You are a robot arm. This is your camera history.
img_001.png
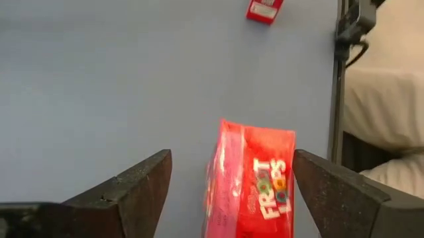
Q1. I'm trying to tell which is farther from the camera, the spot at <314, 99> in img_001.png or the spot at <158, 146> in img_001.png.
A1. The spot at <314, 99> in img_001.png.

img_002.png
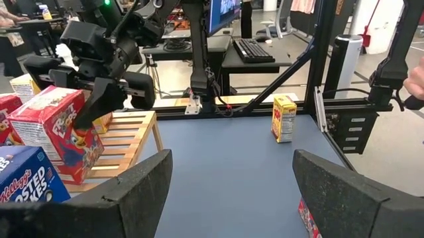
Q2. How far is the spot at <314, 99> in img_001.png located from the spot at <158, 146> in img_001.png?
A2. I get 24 cm.

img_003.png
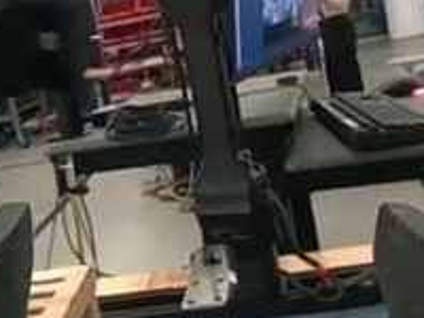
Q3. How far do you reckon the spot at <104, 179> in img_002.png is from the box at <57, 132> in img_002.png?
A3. Estimated: 11 cm.

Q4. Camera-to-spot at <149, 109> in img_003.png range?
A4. 130 cm, roughly.

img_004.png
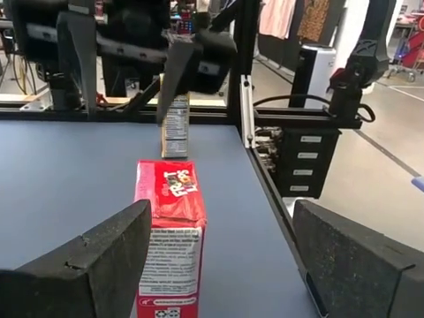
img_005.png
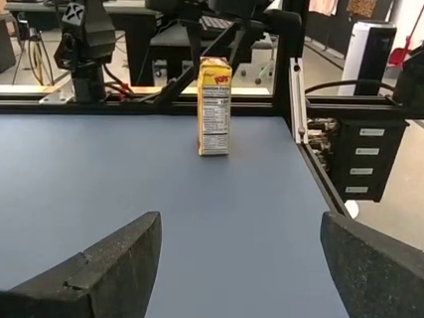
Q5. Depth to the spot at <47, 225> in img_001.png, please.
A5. About 4 cm from the camera.

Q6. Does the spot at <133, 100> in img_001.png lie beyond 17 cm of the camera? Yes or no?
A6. Yes

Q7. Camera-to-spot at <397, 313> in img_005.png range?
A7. It's roughly 7 cm from the lens.

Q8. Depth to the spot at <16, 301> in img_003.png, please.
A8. Roughly 10 cm.

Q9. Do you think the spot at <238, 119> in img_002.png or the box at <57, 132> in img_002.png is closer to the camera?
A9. It looks like the box at <57, 132> in img_002.png is nearer.

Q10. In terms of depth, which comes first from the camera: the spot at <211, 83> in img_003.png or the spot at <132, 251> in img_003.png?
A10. The spot at <211, 83> in img_003.png is closer.

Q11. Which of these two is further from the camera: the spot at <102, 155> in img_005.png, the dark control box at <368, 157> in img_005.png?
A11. I'd go with the dark control box at <368, 157> in img_005.png.

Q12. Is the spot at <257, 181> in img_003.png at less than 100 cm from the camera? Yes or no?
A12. Yes

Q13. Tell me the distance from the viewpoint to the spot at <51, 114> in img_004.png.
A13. 56 cm from the camera.

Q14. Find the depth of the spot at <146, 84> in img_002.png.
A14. The depth is 32 cm.

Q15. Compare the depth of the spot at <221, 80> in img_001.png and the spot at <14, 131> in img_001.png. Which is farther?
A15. The spot at <221, 80> in img_001.png lies farther out.

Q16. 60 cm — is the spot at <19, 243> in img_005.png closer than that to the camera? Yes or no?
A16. Yes

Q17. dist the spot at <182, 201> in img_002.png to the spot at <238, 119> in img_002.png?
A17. Estimated: 37 cm.

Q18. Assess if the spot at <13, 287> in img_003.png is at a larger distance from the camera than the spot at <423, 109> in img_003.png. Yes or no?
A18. No

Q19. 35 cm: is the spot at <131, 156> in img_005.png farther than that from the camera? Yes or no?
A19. Yes

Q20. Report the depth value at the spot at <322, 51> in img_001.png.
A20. About 36 cm.

